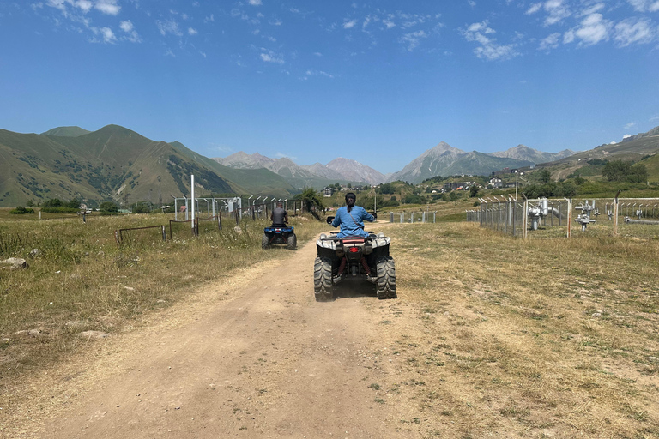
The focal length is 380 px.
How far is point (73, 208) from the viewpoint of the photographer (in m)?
68.5

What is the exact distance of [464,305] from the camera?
724 centimetres

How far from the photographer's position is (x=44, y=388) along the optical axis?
13.7 ft

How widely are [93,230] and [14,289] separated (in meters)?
12.8

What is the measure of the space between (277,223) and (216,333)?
34.9 feet

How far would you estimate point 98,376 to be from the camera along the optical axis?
14.8 ft

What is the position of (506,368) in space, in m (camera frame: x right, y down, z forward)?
(2.10, 1.76, 4.45)

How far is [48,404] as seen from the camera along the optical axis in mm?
3855

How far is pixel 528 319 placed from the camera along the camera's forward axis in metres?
6.35

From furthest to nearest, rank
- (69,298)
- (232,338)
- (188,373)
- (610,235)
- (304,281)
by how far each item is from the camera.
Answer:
(610,235)
(304,281)
(69,298)
(232,338)
(188,373)

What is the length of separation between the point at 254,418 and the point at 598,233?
71.9 ft

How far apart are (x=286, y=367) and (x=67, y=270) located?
8669 mm

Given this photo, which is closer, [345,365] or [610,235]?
[345,365]

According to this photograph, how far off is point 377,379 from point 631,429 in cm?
230

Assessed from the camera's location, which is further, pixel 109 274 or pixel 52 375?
pixel 109 274

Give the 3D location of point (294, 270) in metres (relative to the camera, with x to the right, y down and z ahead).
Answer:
(-1.08, 1.59, 11.71)

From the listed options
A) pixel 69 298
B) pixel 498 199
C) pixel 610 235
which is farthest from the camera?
pixel 498 199

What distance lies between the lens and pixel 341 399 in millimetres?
3854

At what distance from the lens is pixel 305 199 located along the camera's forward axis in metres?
42.2

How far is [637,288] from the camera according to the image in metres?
8.48

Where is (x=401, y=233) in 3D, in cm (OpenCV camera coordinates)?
(487, 96, 2548)

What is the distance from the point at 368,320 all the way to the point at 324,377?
2.27 metres

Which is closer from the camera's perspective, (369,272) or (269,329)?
(269,329)
